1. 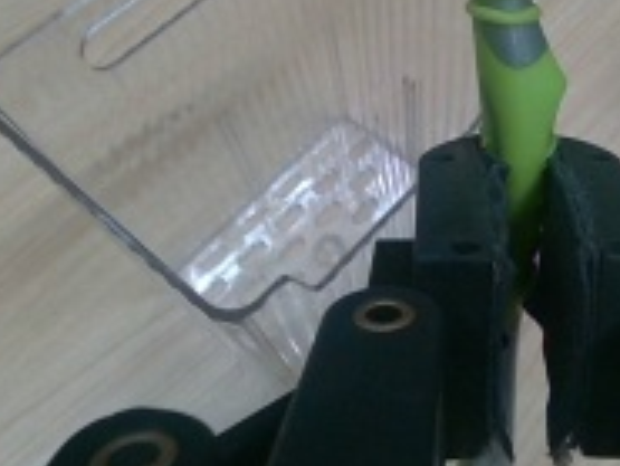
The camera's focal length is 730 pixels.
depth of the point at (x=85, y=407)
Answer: Approx. 268mm
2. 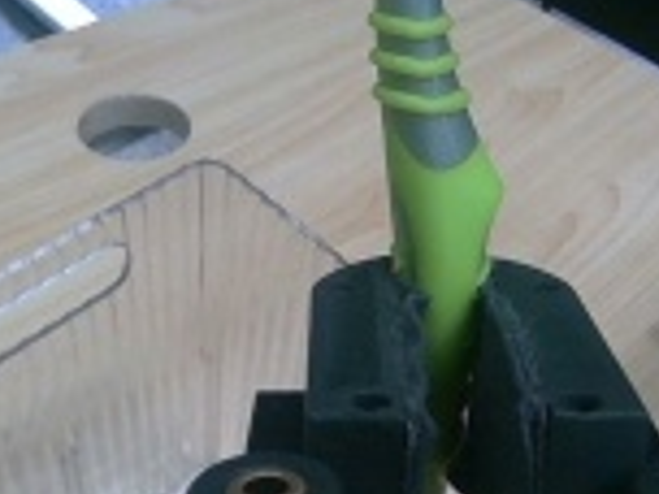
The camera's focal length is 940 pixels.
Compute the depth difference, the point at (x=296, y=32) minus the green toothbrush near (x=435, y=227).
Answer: Approx. 409mm
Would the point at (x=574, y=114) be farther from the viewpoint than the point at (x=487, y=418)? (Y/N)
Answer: Y
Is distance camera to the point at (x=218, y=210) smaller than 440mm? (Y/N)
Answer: Y
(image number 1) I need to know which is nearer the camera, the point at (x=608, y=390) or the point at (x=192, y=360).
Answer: The point at (x=608, y=390)
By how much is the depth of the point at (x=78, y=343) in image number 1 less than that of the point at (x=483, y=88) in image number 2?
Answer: 207mm
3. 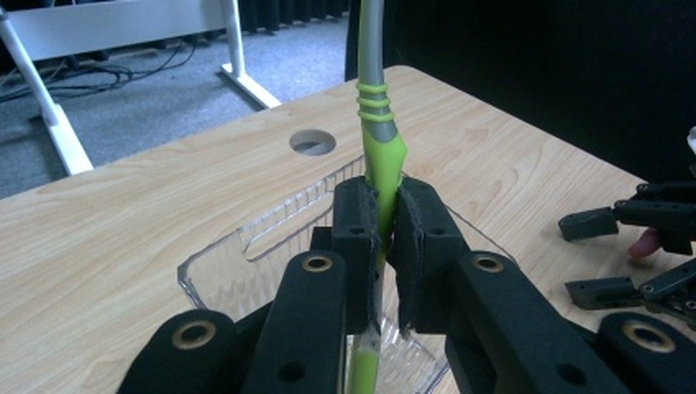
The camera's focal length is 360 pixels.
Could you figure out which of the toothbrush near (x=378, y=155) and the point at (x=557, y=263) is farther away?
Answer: The point at (x=557, y=263)
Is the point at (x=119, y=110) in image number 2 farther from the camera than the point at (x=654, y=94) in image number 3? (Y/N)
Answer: N
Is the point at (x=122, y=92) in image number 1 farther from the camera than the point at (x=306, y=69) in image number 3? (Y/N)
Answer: N
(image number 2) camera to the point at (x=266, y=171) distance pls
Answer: Approx. 418mm
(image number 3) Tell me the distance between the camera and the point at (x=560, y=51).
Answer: Approx. 1016mm
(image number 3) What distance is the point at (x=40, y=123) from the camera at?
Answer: Approx. 1355mm
